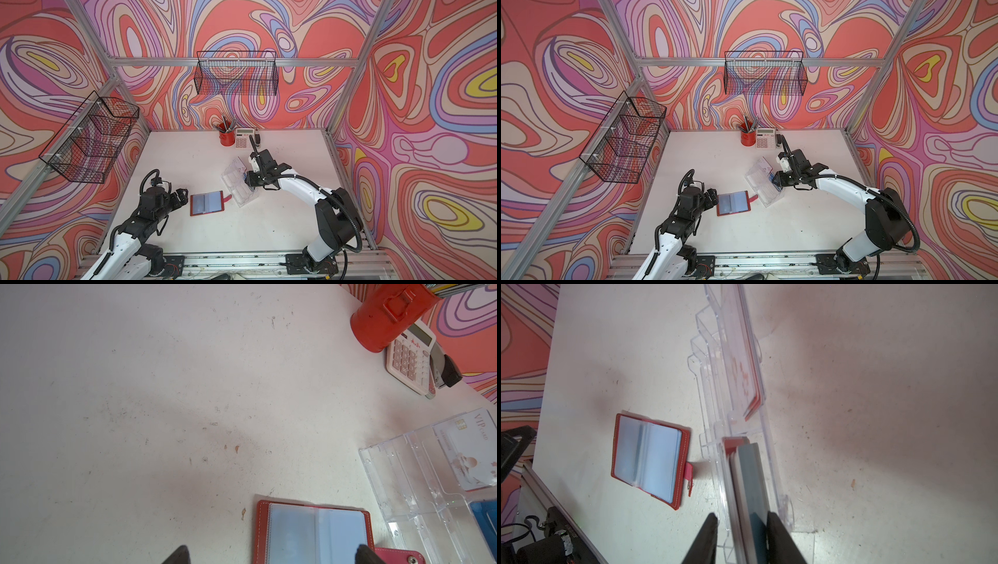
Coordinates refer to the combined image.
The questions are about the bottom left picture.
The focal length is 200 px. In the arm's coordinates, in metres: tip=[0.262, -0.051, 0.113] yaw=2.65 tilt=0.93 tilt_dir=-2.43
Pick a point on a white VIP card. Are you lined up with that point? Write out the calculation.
White VIP card: at (476, 450)
Going straight down, the gripper lands at: (222, 544)
Offset right in the picture ~ 0.293 m
Offset up in the picture ~ 0.099 m
Picture right, in the arm's axes = (cos(yaw), sin(yaw)) = (cos(2.65), sin(2.65)) = (-0.882, 0.472)
Picture up, in the arm's axes = (-sin(yaw), cos(yaw)) = (-0.472, -0.882)
Move = offset right * picture right + offset up * picture up = 0.293 * (-0.882, 0.472) + 0.099 * (-0.472, -0.882) = (-0.305, 0.051) m
Goal = tip + move = (0.262, -0.051) + (-0.305, 0.051) = (-0.043, 0.000) m
Length of the move = sqrt((-0.305)**2 + 0.051**2) = 0.309 m
Lined up (within 0.02 m)? 0.309 >= 0.02, so no
